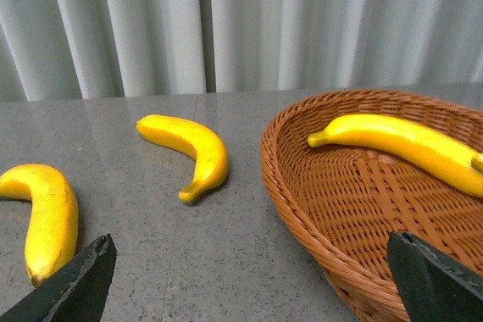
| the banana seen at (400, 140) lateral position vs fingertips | 19 centimetres right. |
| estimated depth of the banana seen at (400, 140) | 37 centimetres. |
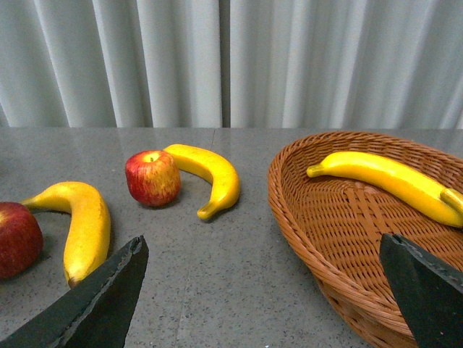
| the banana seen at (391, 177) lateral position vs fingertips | 20 centimetres right. |
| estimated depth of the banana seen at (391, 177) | 37 centimetres. |
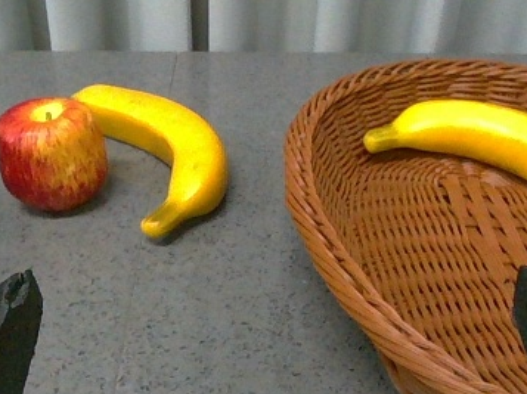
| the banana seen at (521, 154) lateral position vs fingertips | 19 centimetres right. |
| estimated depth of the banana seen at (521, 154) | 38 centimetres. |
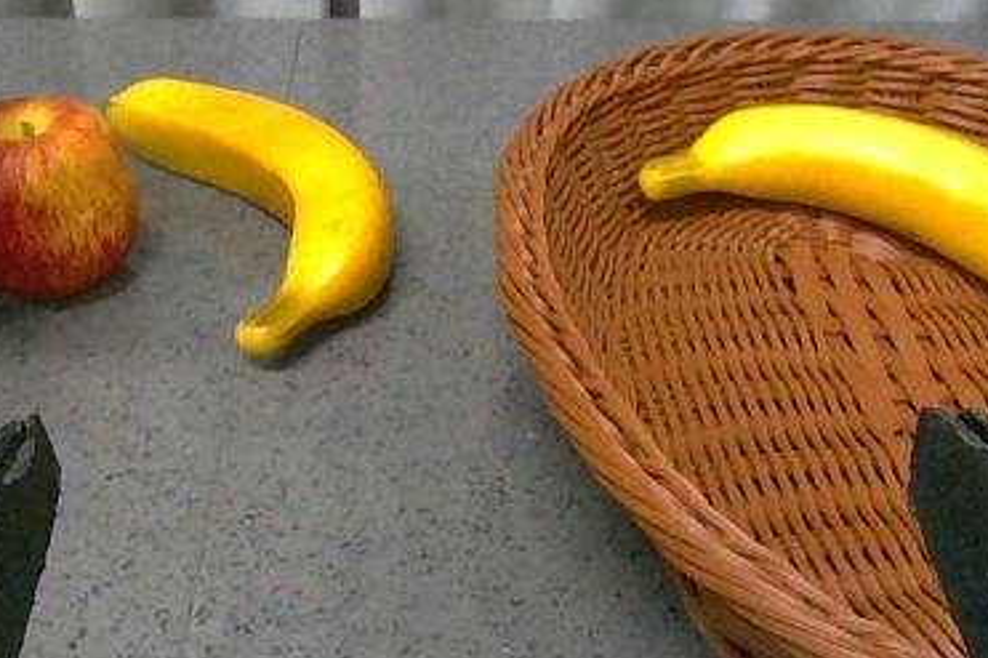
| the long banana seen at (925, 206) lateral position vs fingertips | 19 centimetres right. |
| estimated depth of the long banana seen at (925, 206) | 38 centimetres. |
